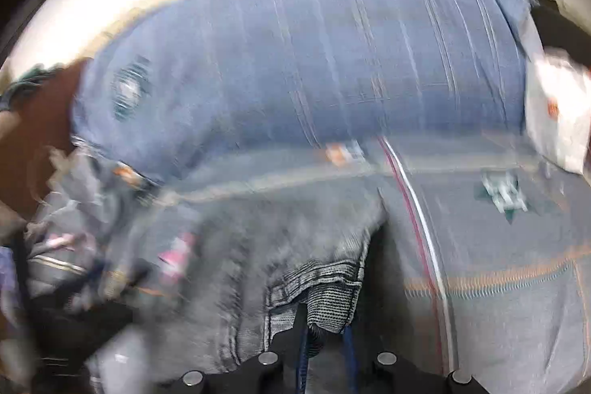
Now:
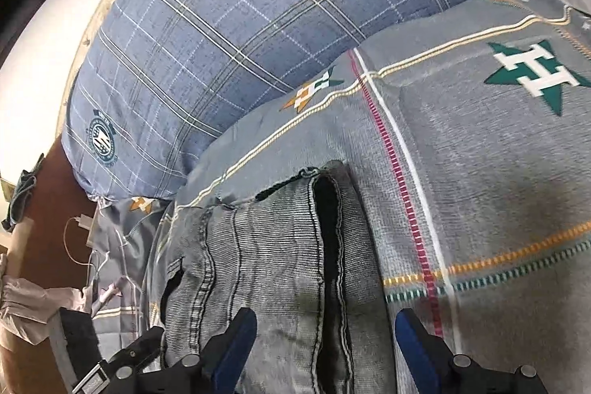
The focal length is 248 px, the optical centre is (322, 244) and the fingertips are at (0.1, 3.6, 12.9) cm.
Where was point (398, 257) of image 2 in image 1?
[414, 275]
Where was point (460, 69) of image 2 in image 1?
[462, 186]
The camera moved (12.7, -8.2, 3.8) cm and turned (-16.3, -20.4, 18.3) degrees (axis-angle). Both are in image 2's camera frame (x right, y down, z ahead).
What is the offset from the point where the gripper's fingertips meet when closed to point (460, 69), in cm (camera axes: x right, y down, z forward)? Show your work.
In image 1: (462, 186)
Lens distortion: significant, but it mostly cancels in the depth
Without the rotation = (462, 186) rotated by (16.3, 20.4, -18.3) degrees = (601, -23)
Shift in x = 601 - 460 = 141 px
Pixels from centre = 601 - 322 = 279 px
Depth = (focal length * move right - pixels from centre * move ahead) / shift = (248 * 12.7 - 279 * 3.8) / 141 = (3149.6 - 1060.2) / 141 = 2089.4 / 141 = 14.8 cm
Right of the camera ≈ 11.9 cm
Down from the camera ≈ -15.1 cm
From the fingertips = (right, down, depth) - fingertips = (11.9, -15.1, 14.8) - (0.1, 3.6, 12.9) = (11.8, -18.7, 1.9) cm
Between the fingers? no
